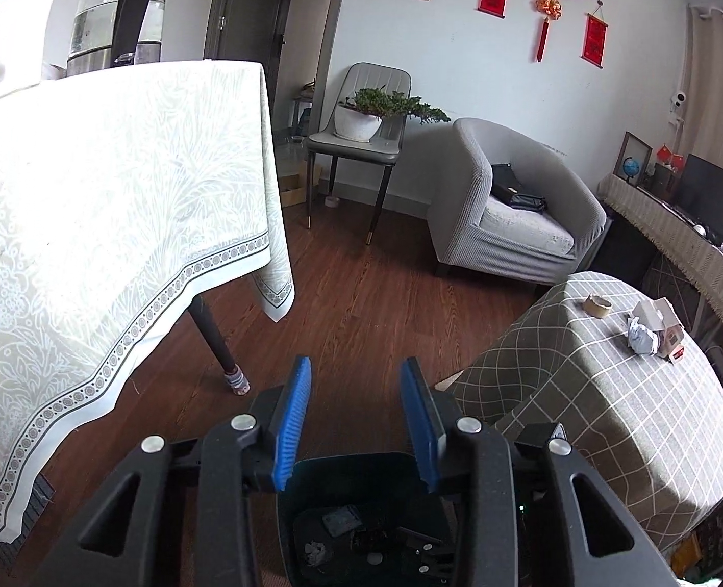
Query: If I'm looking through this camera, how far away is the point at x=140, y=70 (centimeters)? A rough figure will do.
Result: Approximately 15 cm.
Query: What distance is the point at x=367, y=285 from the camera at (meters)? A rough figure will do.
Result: Approximately 1.19 m.
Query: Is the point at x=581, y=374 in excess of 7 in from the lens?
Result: Yes.
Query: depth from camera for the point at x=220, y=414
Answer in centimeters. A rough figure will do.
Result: Approximately 67 cm.
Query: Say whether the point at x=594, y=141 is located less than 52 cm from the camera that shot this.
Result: No.
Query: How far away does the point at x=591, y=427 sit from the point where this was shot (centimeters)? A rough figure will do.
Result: Approximately 23 cm.
